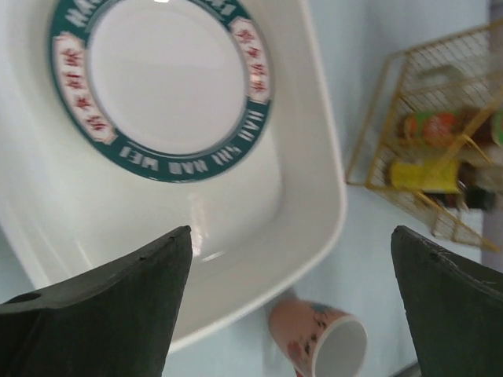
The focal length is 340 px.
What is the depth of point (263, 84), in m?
0.38
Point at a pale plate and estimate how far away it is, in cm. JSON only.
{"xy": [161, 67], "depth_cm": 32.0}
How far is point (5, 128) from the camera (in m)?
0.24
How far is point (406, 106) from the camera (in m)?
0.49
